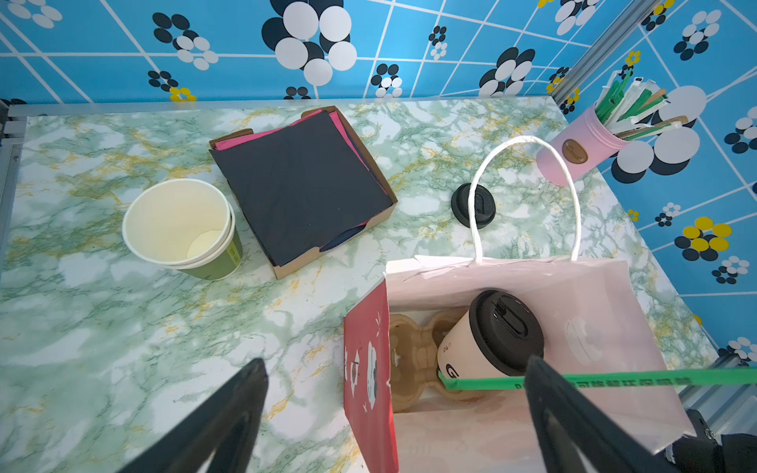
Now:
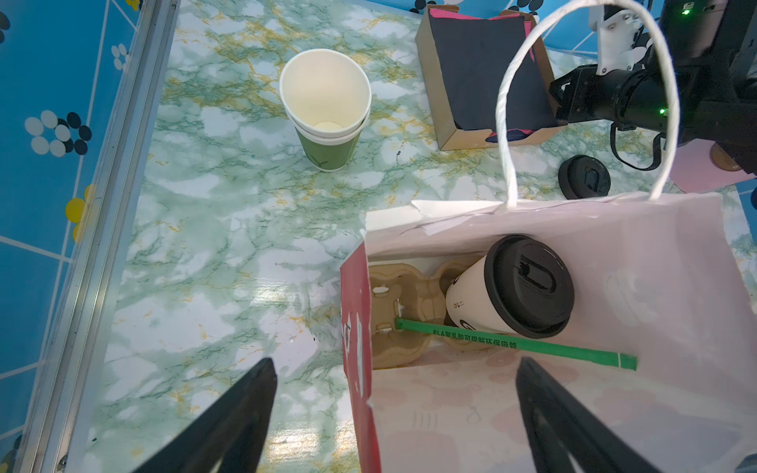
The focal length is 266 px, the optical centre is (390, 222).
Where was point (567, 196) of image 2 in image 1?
[463, 224]
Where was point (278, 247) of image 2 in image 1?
[175, 381]
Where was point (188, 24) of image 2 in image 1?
[33, 175]
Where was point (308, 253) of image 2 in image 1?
[211, 374]
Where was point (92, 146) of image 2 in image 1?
out of view
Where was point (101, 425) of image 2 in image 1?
out of view
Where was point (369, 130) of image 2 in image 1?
hidden
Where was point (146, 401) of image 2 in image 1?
out of view
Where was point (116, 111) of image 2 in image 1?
out of view
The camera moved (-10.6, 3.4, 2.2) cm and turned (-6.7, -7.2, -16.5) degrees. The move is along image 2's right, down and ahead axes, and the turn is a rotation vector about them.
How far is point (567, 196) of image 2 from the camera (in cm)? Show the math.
Same point in image 1: (463, 224)
Lens distortion: small
Corrected for the turn = (463, 224) rotated by (6.7, 7.2, 16.5) degrees = (501, 219)
Parallax in x = 501 - 567 = -66 px
Pixels from centre = 501 - 390 = 111 px
Depth = (focal length * move right - pixels from centre * move ahead) / parallax = (266 * (-10.6) - 111 * 2.2) / (-66) = (-2819.6 - 244.2) / (-66) = -3063.8 / (-66) = 46.4 cm
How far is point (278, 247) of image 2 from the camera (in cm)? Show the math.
Same point in image 1: (175, 381)
Lens distortion: small, but non-square pixels can throw off triangulation
Estimated depth ≈ 34.1 cm
